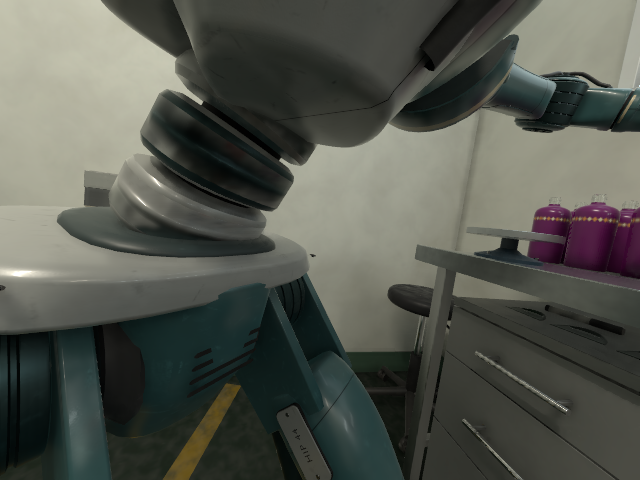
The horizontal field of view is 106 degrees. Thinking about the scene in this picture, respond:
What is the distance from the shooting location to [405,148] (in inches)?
50.05

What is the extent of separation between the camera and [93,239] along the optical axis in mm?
147

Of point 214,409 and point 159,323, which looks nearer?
point 159,323

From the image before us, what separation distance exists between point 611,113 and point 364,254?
965 millimetres

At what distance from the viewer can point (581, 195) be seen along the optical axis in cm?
87.7

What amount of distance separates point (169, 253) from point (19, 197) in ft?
4.33

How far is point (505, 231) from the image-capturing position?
0.55 metres

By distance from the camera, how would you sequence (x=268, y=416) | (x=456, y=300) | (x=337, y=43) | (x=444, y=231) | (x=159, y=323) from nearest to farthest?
(x=337, y=43), (x=159, y=323), (x=268, y=416), (x=456, y=300), (x=444, y=231)

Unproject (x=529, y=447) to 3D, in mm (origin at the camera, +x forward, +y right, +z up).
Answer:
(456, 398, -395)

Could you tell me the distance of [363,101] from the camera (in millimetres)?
130

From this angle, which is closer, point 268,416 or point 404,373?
point 268,416

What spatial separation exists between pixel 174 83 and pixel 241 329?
1.21 meters

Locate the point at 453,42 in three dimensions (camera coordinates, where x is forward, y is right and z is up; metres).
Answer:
(0.113, 0.063, 0.093)

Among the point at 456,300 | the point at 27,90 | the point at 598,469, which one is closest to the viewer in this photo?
the point at 598,469

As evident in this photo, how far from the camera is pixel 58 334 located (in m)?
0.14

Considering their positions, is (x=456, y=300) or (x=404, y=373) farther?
(x=404, y=373)

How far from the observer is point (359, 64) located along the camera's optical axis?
0.362 ft

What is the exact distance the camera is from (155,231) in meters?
0.17

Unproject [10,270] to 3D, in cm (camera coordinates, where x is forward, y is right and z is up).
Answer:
(10.5, -13.5, -1.3)

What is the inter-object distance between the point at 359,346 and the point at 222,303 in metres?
1.32

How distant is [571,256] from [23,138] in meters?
1.90

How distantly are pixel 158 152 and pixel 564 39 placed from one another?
158.0cm

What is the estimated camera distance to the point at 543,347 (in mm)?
458
